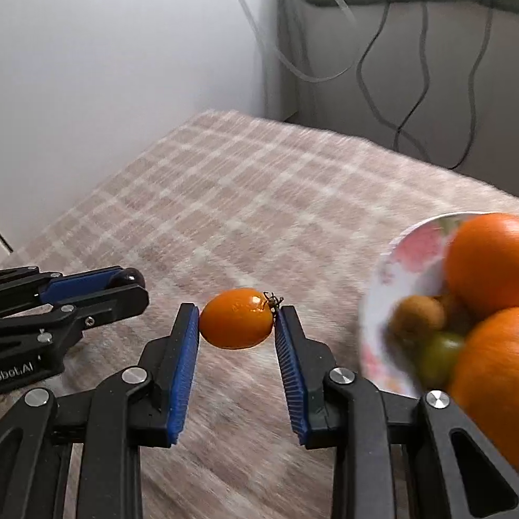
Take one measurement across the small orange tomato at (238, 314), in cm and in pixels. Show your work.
Physical span ≈ 2.6 cm
Edge pixels: (229, 349), (246, 287)
Apparent span = √((246 - 229)² + (349 - 287)²) = 64 px
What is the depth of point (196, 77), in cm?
46.5
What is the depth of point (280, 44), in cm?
56.8
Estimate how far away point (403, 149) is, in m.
0.545
